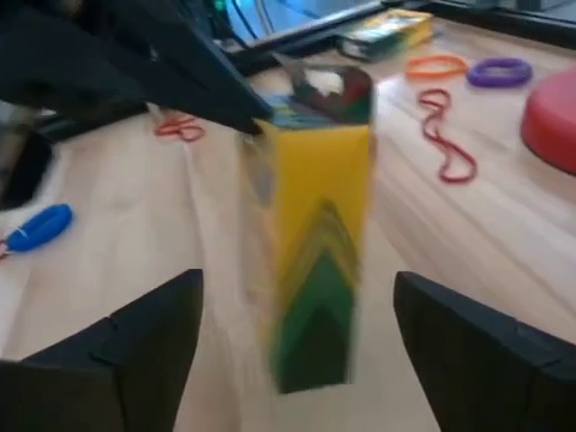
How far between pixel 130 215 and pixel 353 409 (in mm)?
242

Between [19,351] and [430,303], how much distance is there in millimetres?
254

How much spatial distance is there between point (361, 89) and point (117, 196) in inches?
11.87

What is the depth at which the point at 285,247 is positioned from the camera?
0.114 metres

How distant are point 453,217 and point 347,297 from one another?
147mm

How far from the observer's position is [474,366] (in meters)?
0.074

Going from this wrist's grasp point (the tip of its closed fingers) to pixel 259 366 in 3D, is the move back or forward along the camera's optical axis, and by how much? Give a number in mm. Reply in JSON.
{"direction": "forward", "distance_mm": 83}

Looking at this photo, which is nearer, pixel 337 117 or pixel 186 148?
pixel 337 117

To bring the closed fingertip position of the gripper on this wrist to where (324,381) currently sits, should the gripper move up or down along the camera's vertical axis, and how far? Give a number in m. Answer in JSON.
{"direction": "down", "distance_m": 0.039}

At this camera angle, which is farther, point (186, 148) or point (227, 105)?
point (186, 148)

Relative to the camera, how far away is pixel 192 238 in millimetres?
284

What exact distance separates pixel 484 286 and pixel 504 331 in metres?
0.145

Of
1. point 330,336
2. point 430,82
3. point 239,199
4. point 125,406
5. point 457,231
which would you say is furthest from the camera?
point 430,82

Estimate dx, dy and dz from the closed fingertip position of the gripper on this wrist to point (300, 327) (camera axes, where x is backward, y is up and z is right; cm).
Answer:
(-1.6, -1.7, -0.1)

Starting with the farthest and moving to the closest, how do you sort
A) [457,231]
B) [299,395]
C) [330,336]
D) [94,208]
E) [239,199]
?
[94,208] → [239,199] → [457,231] → [299,395] → [330,336]

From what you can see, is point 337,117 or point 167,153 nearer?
point 337,117

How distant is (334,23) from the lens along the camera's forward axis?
0.583m

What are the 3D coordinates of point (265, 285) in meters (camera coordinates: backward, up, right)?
(-0.131, -0.023, -0.008)

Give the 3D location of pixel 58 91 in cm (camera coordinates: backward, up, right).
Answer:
(-12.1, 4.0, -7.4)

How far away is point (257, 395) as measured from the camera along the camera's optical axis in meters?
0.181

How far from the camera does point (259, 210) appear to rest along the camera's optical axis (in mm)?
132

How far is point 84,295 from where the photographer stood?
260 millimetres

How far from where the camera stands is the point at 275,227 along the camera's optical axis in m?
0.113

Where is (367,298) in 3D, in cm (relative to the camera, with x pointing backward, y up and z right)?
(-21.1, -4.4, 4.2)

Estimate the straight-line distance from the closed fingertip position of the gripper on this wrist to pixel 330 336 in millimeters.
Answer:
30

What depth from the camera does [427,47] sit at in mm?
472

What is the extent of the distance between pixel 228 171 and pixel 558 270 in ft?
0.818
